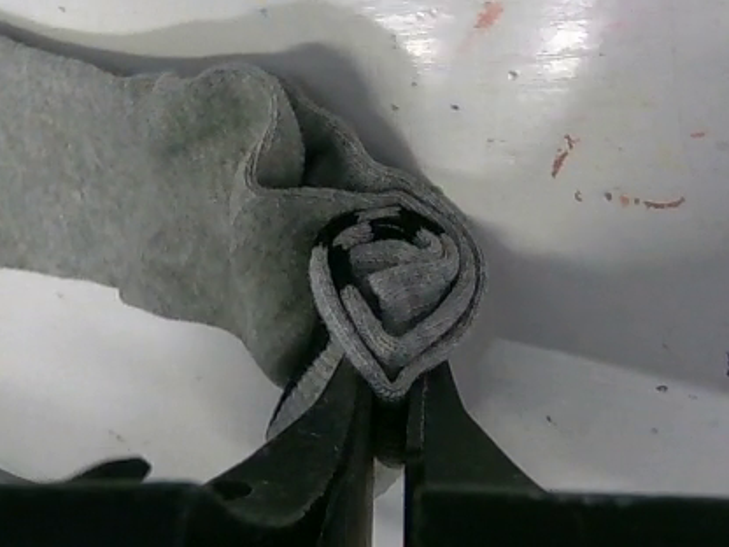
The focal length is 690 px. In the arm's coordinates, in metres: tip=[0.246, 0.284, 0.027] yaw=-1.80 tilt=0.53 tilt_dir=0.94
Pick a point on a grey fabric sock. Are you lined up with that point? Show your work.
Grey fabric sock: at (186, 193)
Spot straight below the gripper: (436, 315)
Error right in the image: about -0.066 m
Error up in the image: about 0.019 m
Image right, in the arm's axes = (cos(yaw), sin(yaw)) = (cos(-1.80), sin(-1.80)) = (-0.227, -0.974)
Image up, in the arm's axes = (-sin(yaw), cos(yaw)) = (0.974, -0.227)
Move = error right * image right + error up * image up = -0.066 * (-0.227, -0.974) + 0.019 * (0.974, -0.227) = (0.033, 0.060) m
Target = tip + move = (0.246, 0.284) + (0.033, 0.060) = (0.279, 0.344) m
Distance to move = sqrt(0.033^2 + 0.060^2) = 0.068 m
Lined up (within 0.02 m)? 0.068 >= 0.02, so no
